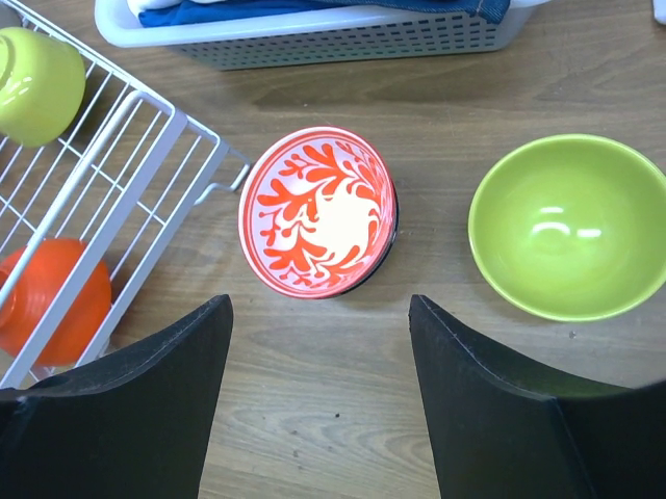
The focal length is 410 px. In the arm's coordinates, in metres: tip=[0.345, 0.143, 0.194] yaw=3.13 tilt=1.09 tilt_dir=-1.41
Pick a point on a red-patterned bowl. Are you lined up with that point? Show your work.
Red-patterned bowl: pixel (317, 217)
Where the gripper would land if lowered vertically: (399, 319)
Gap right in the image ≈ -0.054 m
Gap up in the image ≈ 0.077 m
Image right, in the arm's axes = (cos(yaw), sin(yaw)) = (cos(3.13), sin(3.13)) = (-1.000, 0.012)
Image up, in the arm's axes = (-sin(yaw), cos(yaw)) = (-0.012, -1.000)
Move = gap right × image right + gap up × image up = -0.054 × (-1.000, 0.012) + 0.077 × (-0.012, -1.000) = (0.053, -0.078) m
New position = tip + move = (0.345, 0.143) + (0.053, -0.078) = (0.398, 0.065) m
Distance to move = √(0.053² + (-0.078)²) = 0.094 m
Lined up (within 0.02 m)? 0.094 ≥ 0.02, so no
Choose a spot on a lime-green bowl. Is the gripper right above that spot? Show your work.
Lime-green bowl: pixel (567, 213)
Where the gripper would land if lowered vertically: (399, 319)
Gap right in the image ≈ 0.118 m
Gap up in the image ≈ 0.065 m
Image right, in the arm's axes = (cos(yaw), sin(yaw)) = (cos(3.13), sin(3.13)) = (-1.000, 0.012)
Image up, in the arm's axes = (-sin(yaw), cos(yaw)) = (-0.012, -1.000)
Move = gap right × image right + gap up × image up = 0.118 × (-1.000, 0.012) + 0.065 × (-0.012, -1.000) = (-0.119, -0.064) m
New position = tip + move = (0.345, 0.143) + (-0.119, -0.064) = (0.226, 0.079) m
Distance to move = √((-0.119)² + (-0.064)²) = 0.135 m
Lined up (within 0.02 m)? 0.135 ≥ 0.02, so no
